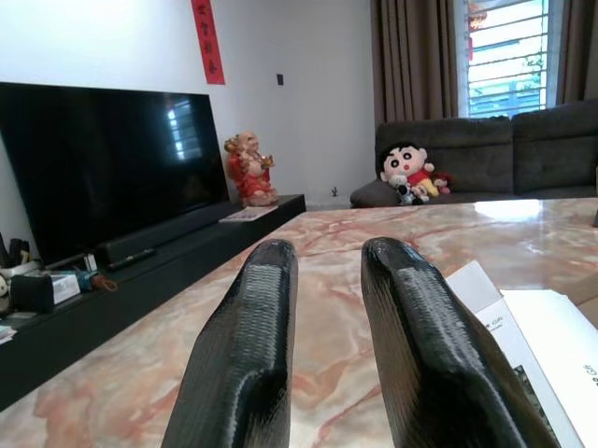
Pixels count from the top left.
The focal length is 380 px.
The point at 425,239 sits seven hundred eleven millimetres from the camera.
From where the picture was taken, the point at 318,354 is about four hundred three millimetres away.
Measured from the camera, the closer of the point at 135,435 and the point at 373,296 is the point at 373,296.
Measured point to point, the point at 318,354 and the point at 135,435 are one hundred eighty-four millimetres apart.
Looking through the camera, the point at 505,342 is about three hundred twenty-three millimetres away.
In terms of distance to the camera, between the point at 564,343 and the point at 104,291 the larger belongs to the point at 104,291.
